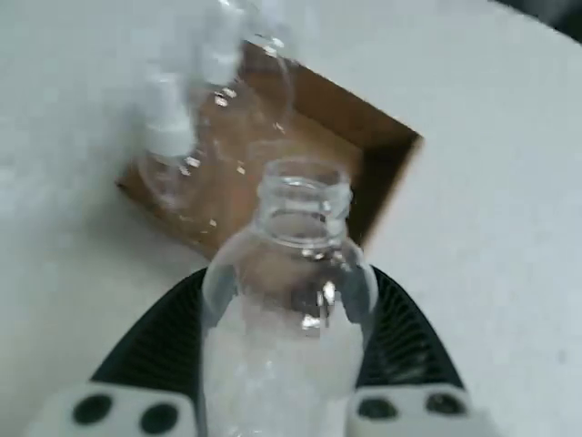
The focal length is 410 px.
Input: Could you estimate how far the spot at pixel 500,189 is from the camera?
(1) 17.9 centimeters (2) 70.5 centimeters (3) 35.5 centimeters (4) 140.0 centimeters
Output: (3)
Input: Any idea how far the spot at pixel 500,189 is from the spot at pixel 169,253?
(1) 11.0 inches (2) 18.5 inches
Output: (1)
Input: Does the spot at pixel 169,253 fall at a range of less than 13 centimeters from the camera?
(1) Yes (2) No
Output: (2)
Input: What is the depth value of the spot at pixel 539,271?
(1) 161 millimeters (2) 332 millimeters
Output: (2)
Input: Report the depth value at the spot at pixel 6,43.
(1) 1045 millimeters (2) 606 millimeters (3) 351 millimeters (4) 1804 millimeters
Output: (3)
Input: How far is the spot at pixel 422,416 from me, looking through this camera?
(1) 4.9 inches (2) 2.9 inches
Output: (2)
